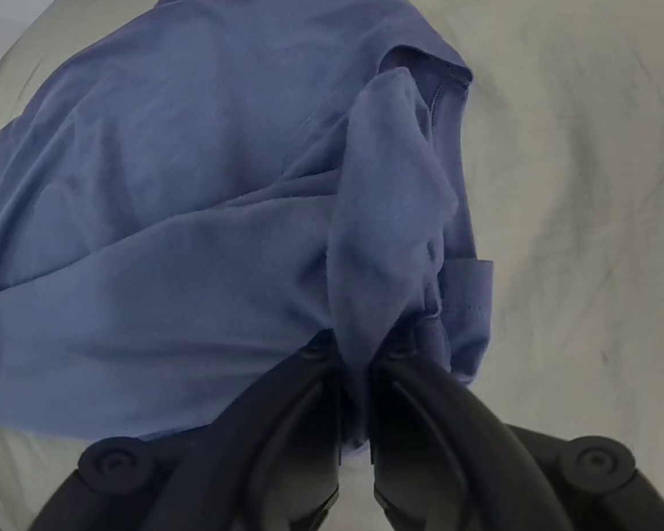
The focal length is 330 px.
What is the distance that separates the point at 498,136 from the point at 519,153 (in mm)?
13

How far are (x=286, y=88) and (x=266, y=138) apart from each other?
32mm

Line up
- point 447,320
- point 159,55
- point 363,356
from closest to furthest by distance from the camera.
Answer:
point 363,356
point 447,320
point 159,55

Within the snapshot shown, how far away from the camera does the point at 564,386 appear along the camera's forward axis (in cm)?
10.7

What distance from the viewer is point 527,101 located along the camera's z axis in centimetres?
12.8

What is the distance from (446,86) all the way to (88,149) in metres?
0.254

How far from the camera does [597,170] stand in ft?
0.377

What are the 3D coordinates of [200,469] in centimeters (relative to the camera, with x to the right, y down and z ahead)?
(-2.5, 4.0, 5.3)

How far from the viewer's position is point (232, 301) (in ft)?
0.464

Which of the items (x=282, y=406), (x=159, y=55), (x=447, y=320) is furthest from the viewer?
(x=159, y=55)

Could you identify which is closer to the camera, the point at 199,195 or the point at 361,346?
the point at 361,346

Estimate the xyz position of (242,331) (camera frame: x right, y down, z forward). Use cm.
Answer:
(-3.9, 3.0, 14.0)

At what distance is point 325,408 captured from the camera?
0.273 feet

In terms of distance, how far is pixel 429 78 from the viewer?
13.8 centimetres

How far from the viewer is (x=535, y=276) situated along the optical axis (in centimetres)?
11.7

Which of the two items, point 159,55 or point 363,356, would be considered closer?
point 363,356

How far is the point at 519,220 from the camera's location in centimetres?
12.2

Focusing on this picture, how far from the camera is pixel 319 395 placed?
0.263ft

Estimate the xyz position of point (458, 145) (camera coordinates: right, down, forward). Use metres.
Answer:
(0.057, -0.053, 0.133)

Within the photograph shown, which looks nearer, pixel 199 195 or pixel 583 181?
pixel 583 181

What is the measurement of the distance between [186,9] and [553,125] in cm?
28.5

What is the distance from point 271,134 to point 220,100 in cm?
4.8

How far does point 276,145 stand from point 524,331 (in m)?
0.143
